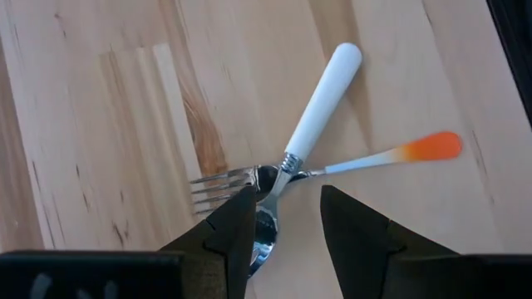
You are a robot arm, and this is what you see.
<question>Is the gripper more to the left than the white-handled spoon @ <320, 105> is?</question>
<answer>yes</answer>
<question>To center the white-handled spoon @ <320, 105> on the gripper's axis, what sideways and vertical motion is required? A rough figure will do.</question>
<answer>1 in to the right, then 1 in up</answer>
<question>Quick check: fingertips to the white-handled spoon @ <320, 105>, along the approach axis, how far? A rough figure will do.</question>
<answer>2 in</answer>
